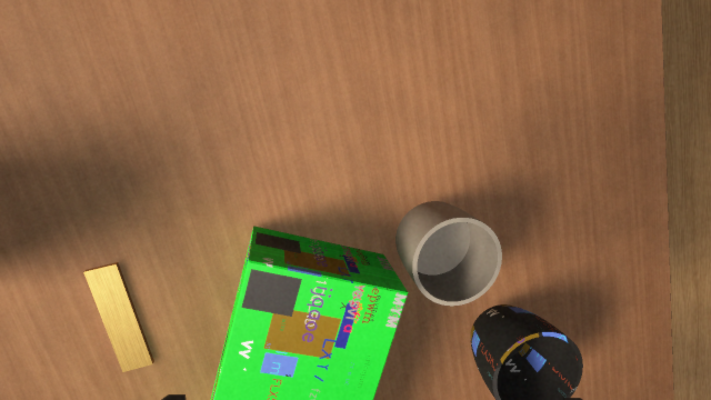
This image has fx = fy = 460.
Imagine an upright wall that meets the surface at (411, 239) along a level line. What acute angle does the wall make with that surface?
approx. 1 degree
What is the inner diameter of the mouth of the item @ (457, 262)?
approx. 47 mm
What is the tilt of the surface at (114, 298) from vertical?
approx. 90 degrees
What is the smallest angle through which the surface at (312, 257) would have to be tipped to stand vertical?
approx. 0 degrees
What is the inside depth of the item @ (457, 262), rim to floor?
approx. 36 mm
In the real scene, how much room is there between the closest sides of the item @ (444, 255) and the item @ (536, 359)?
approx. 35 mm
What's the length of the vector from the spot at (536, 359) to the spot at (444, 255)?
approx. 102 mm
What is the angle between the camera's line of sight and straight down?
approx. 17 degrees
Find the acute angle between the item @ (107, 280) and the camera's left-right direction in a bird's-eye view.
approx. 79 degrees
